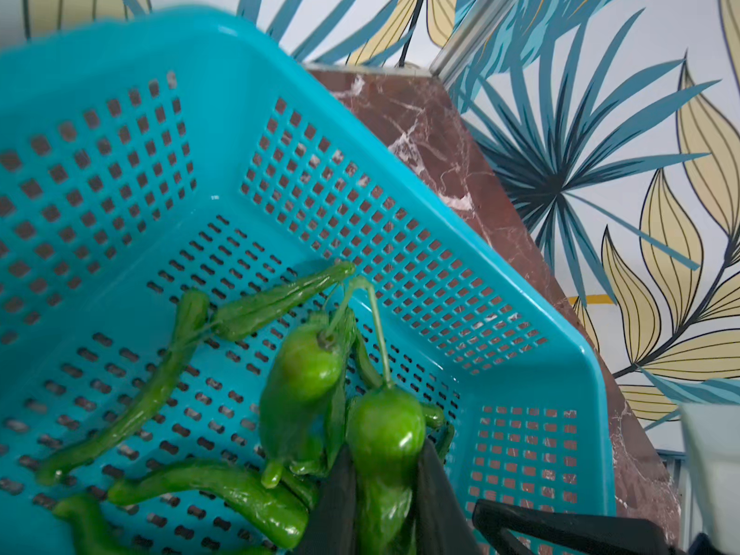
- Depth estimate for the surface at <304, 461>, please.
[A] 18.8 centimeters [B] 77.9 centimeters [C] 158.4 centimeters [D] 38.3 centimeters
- [A] 18.8 centimeters
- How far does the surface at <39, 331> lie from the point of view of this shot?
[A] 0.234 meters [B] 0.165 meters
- [B] 0.165 meters
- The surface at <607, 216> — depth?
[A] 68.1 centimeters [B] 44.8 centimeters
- [B] 44.8 centimeters
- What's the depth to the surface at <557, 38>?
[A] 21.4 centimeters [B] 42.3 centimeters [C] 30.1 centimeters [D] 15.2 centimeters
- [B] 42.3 centimeters
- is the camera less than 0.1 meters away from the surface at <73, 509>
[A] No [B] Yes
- [A] No
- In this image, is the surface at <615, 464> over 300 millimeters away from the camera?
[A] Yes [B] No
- [A] Yes
